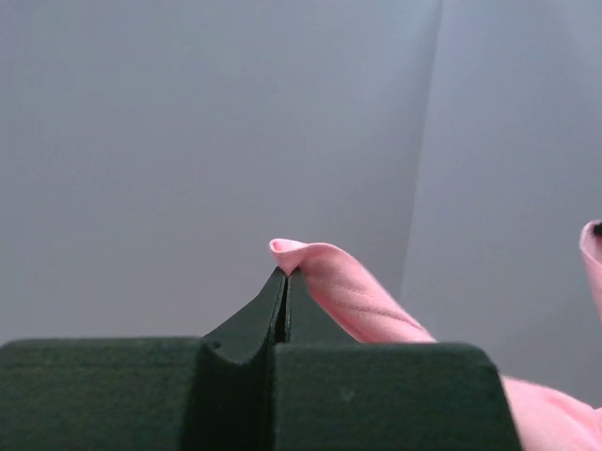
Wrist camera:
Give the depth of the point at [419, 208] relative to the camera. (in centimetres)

101.2

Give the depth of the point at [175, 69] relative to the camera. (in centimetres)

68.1

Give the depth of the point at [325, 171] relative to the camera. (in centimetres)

85.7

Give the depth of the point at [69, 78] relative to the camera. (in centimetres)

61.6

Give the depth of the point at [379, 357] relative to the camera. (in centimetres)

3.3

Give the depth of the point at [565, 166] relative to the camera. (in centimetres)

72.8

